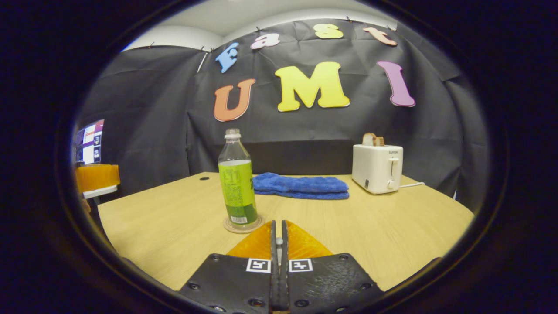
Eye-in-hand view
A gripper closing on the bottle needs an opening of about 5.6 cm.
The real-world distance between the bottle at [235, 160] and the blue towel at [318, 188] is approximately 27.0 cm.
